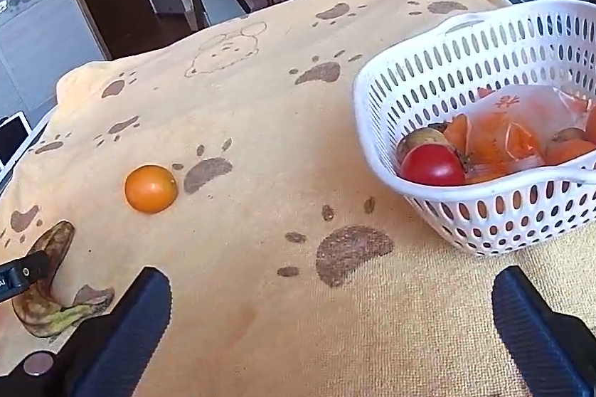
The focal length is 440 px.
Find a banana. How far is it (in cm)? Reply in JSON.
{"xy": [35, 311], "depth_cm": 24.5}
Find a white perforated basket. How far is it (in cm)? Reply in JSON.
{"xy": [532, 12], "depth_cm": 26.2}
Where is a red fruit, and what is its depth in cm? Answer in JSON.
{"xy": [432, 165], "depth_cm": 19.5}
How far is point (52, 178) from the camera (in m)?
0.426
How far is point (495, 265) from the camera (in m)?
0.208
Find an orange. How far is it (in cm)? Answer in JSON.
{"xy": [151, 188], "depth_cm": 31.6}
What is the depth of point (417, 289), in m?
0.212
